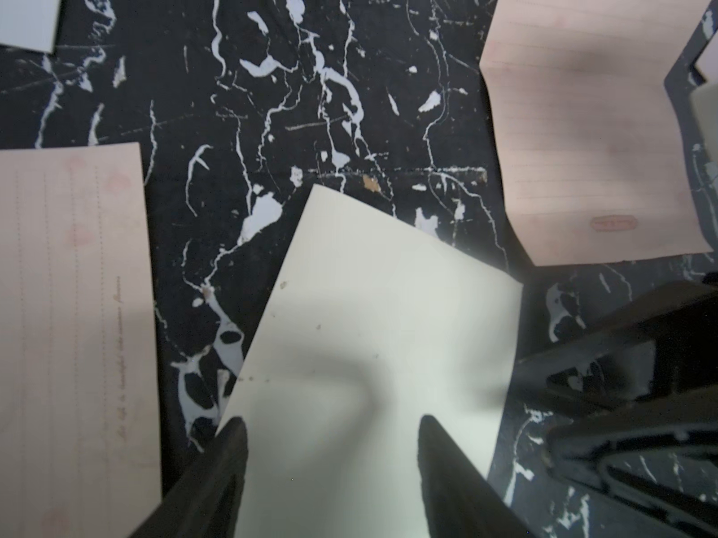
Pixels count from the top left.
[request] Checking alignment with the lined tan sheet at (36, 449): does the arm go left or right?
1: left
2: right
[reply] 1
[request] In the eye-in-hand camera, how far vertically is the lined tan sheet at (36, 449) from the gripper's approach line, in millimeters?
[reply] Down 3 millimeters
